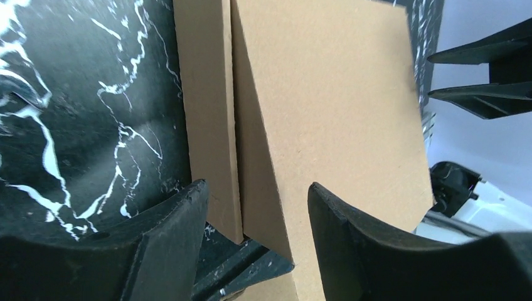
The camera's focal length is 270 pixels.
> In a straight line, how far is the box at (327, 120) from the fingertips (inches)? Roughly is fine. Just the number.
3
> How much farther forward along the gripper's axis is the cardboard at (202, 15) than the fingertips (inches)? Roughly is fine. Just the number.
4
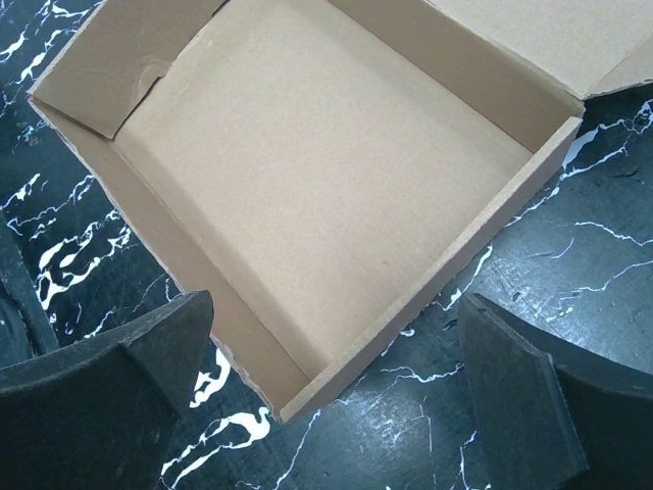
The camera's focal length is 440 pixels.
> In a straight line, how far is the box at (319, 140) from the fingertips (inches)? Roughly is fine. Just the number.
6
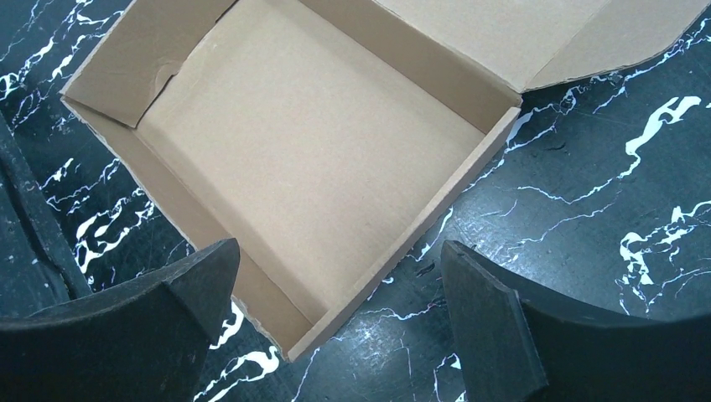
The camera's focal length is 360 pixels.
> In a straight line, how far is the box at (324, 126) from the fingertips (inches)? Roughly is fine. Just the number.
6
